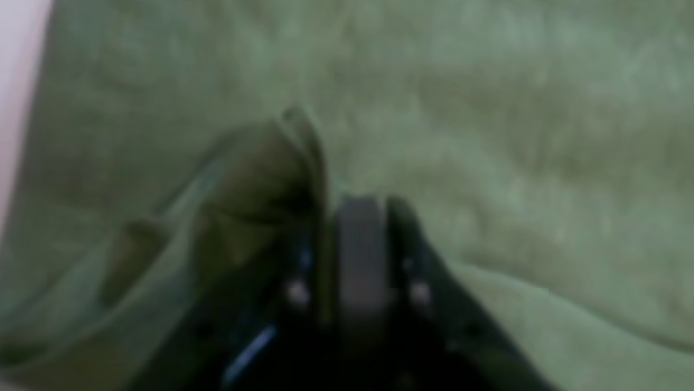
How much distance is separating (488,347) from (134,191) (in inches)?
2.95

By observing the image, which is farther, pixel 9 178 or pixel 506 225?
pixel 506 225

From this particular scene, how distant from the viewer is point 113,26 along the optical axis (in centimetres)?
11.9

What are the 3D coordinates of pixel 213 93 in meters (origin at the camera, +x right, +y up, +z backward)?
(-0.027, 0.020, -0.127)

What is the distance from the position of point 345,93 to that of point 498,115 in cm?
3.6

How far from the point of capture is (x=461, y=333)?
0.080 metres

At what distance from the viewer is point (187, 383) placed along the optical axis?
0.071m

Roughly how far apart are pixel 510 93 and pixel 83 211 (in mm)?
95

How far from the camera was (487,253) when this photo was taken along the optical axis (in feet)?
0.470

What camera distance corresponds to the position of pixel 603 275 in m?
0.151

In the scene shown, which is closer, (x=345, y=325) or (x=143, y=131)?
(x=345, y=325)

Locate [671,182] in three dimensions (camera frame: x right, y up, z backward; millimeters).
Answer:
(82, 3, -156)

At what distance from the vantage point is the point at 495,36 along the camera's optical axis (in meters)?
0.143

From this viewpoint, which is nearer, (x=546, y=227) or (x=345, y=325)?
(x=345, y=325)

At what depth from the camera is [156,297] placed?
0.366ft

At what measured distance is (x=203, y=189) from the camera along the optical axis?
0.389 feet

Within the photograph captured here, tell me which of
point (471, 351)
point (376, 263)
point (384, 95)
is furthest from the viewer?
point (384, 95)

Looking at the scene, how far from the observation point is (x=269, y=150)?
0.122 meters

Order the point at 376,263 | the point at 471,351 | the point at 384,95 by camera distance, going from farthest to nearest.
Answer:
the point at 384,95 > the point at 376,263 > the point at 471,351

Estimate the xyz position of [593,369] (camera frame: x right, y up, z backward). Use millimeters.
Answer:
(63, -45, -151)

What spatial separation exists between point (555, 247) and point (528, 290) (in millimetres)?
12

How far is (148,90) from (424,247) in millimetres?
63
